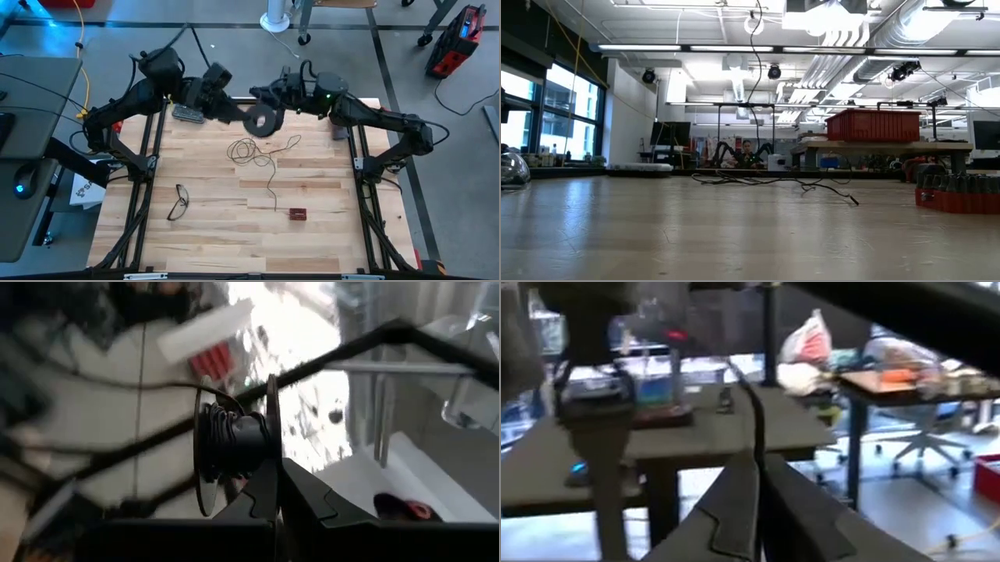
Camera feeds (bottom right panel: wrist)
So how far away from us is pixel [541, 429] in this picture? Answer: Roughly 122.5 centimetres.
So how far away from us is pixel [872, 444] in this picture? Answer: Roughly 357.2 centimetres.
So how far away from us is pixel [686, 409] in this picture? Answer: Roughly 102.7 centimetres.
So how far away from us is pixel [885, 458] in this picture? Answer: Roughly 342.2 centimetres.
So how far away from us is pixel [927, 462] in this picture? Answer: Roughly 333.5 centimetres.
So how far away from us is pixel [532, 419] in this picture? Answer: Roughly 311.8 centimetres.
